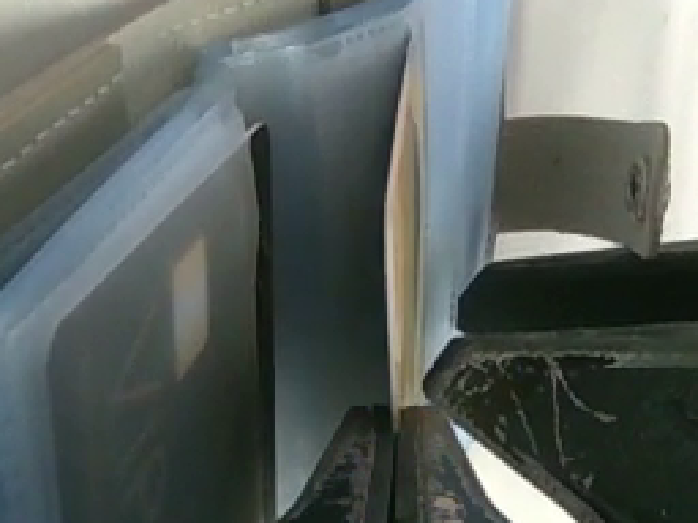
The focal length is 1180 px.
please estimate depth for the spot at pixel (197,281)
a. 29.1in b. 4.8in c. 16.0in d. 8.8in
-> b.
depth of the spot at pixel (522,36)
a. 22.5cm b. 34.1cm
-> a.
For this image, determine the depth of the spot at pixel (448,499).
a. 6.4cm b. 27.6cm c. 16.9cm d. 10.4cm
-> d.
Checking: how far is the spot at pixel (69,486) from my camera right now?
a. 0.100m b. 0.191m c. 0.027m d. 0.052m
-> a.
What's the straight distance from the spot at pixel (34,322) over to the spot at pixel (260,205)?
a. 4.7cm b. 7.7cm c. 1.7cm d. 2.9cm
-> a.
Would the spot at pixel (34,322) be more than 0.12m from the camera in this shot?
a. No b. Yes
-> a.
